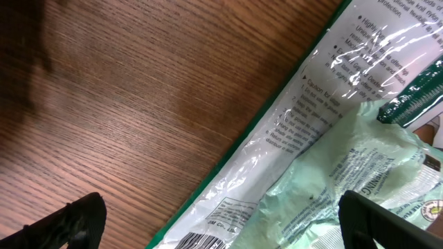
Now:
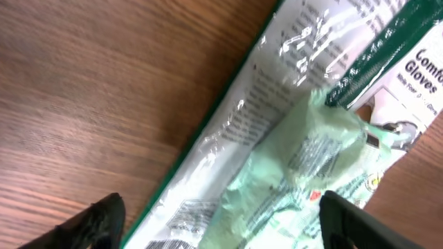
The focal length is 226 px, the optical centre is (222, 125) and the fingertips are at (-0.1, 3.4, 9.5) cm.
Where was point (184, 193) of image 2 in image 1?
[225, 191]
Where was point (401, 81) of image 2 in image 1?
out of view
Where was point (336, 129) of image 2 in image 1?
[386, 145]
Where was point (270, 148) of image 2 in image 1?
[313, 157]
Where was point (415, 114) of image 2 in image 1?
out of view
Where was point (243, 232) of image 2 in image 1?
[278, 239]
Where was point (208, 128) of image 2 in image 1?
[253, 132]
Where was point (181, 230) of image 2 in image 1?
[217, 227]
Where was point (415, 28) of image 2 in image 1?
out of view
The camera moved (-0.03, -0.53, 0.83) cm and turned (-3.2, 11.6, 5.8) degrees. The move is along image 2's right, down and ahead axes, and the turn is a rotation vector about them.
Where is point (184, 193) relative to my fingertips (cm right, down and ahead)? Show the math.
Match in image 1: (225, 191)
Lens distortion: small
Corrected for the turn = (225, 191) rotated by (3.2, -11.6, -5.8) degrees = (185, 180)
Parallax in y = 180 - 193 = -13 px
Pixels from centre = 180 - 125 = 55 px
Depth = (focal length × move down - pixels from centre × move ahead) / parallax = (226 × (-0.53) - 55 × 0.83) / (-13) = (-119.78 - 45.65) / (-13) = -165.43 / (-13) = 12.7 cm
Right of the camera = (x - centre x) × depth / focal length = (184 - 222) × 12.7 / 226 = -2.1 cm
Down from the camera = (y - centre y) × depth / focal length = (193 - 125) × 12.7 / 226 = 3.8 cm
Offset = (right, down, depth) - fingertips = (-2.1, 3.8, 12.7) - (-0.1, 3.4, 9.5) = (-2.0, 0.4, 3.2) cm
Between the fingers? no
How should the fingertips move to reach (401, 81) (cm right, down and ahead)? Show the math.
Match in image 1: out of view, so can't triangulate
Estimated depth ≈ 12.1 cm
Right of the camera ≈ 9.8 cm
Down from the camera ≈ -2.4 cm
Offset = (right, down, depth) - fingertips = (9.8, -2.4, 12.1) - (-0.1, 3.4, 9.5) = (9.9, -5.8, 2.6) cm
Between the fingers? no
